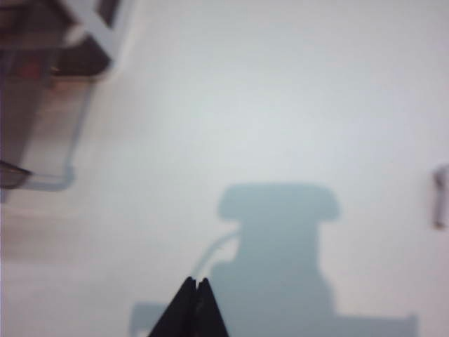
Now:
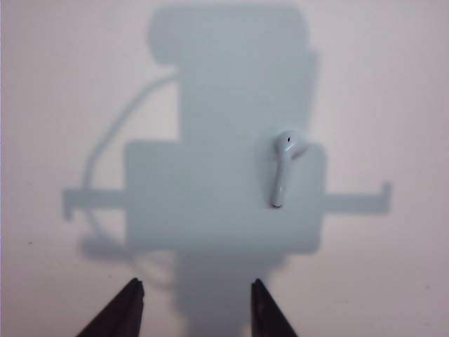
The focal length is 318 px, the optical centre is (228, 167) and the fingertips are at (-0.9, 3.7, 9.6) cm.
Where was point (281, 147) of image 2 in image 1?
[446, 180]
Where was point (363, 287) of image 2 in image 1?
out of view
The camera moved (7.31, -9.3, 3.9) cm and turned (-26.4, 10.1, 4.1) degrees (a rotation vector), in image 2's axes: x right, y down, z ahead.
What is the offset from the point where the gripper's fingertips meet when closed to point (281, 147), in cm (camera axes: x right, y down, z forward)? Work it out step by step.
In image 1: (446, 180)
Lens distortion: small
Without the rotation = (446, 180) rotated by (26.4, -10.1, -4.1) degrees = (383, 17)
Parallax in y = 17 - 147 = -130 px
Pixels from centre = 17 - 167 = -150 px
Depth = (focal length × move down - pixels from centre × move ahead) / parallax = (318 × (-9.3) - (-150) × 3.9) / (-130) = (-2957.4 - (-585)) / (-130) = -2372.4 / (-130) = 18.2 cm
Right of the camera = (x - centre x) × depth / focal length = (281 - 228) × 18.2 / 318 = 3.0 cm
Down from the camera = (y - centre y) × depth / focal length = (147 - 167) × 18.2 / 318 = -1.1 cm
Offset = (right, down, depth) - fingertips = (3.0, -1.1, 18.2) - (-0.9, 3.7, 9.6) = (3.9, -4.8, 8.6) cm
Would closing now pinch that exact spot? no
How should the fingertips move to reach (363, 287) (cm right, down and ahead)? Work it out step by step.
In image 1: out of view, so can't triangulate
Depth by eye ≈ 19.3 cm
Right of the camera = (x - centre x) × depth / focal length = (363 - 228) × 19.3 / 318 = 8.2 cm
Down from the camera = (y - centre y) × depth / focal length = (287 - 167) × 19.3 / 318 = 7.3 cm
Offset = (right, down, depth) - fingertips = (8.2, 7.3, 19.3) - (-0.9, 3.7, 9.6) = (9.1, 3.6, 9.7) cm
Would closing now pinch that exact spot? no
